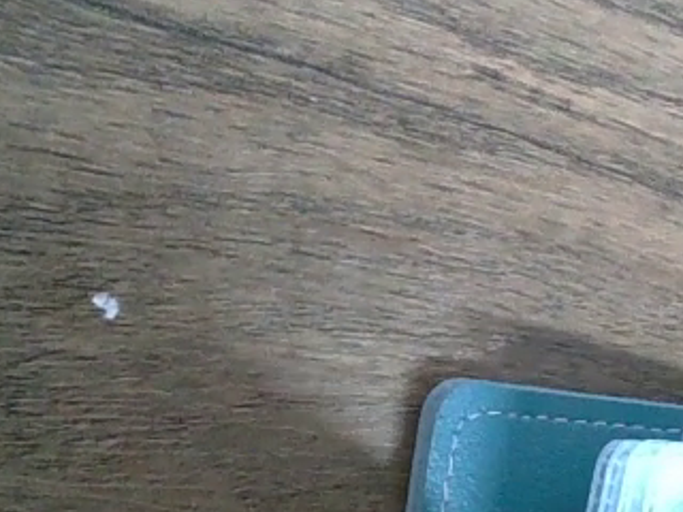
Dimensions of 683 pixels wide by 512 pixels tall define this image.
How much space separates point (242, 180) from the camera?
0.306 feet

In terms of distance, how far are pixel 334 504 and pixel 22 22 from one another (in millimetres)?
61

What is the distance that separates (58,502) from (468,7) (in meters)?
0.074

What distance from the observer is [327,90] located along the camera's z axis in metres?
0.097

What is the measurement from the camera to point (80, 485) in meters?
0.086

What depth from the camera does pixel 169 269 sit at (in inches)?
3.55

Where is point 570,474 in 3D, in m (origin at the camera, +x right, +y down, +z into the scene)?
(0.028, 0.027, 0.100)

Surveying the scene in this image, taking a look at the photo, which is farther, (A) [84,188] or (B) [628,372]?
(B) [628,372]

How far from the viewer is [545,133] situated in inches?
4.25

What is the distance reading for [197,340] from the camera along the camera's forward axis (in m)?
0.091

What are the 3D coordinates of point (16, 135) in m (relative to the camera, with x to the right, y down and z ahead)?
(-0.032, -0.012, 0.085)

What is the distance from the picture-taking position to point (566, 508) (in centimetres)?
10.0

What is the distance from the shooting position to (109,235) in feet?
0.289

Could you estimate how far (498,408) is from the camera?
0.101m

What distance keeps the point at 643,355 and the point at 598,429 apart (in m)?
0.015

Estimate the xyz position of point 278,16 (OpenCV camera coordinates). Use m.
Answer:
(-0.007, -0.027, 0.095)

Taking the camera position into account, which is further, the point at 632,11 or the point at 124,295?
the point at 632,11

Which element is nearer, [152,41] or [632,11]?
[152,41]

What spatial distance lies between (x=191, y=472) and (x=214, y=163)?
0.033 meters
